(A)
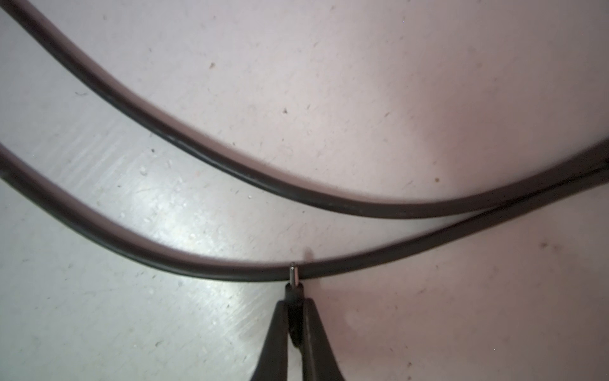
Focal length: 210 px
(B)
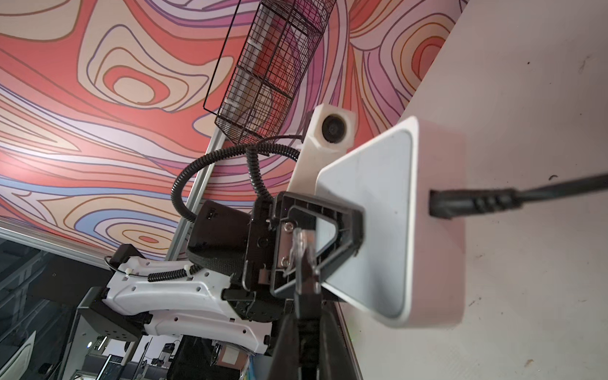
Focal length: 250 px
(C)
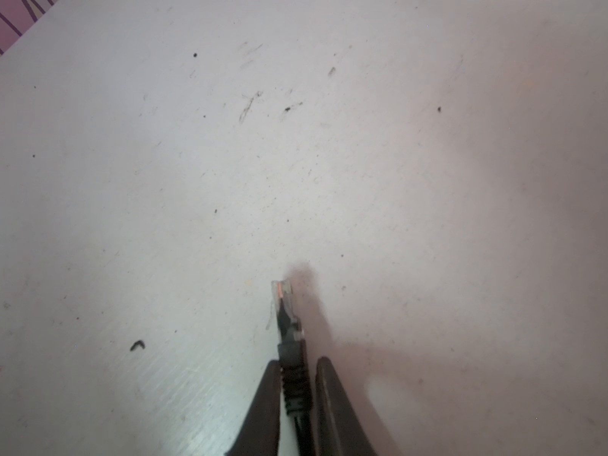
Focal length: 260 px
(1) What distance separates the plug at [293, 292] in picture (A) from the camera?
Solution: About 91 mm
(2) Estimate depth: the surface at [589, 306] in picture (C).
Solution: About 88 mm
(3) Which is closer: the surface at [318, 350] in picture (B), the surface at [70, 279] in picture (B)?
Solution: The surface at [318, 350] in picture (B)
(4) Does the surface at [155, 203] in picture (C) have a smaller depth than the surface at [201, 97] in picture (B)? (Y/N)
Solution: Y
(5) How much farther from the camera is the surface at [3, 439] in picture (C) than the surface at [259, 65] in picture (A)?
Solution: 30 mm
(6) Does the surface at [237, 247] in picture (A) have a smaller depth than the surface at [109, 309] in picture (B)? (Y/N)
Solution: Y
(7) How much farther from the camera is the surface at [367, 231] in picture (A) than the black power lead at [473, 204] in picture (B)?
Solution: 25 mm
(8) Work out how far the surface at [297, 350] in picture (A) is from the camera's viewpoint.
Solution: About 99 mm
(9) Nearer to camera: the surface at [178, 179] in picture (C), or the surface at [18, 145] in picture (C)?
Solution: The surface at [178, 179] in picture (C)
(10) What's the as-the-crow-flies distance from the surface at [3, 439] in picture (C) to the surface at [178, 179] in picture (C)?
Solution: About 149 mm
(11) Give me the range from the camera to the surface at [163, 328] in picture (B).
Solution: About 362 mm
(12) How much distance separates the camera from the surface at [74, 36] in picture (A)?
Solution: About 93 mm
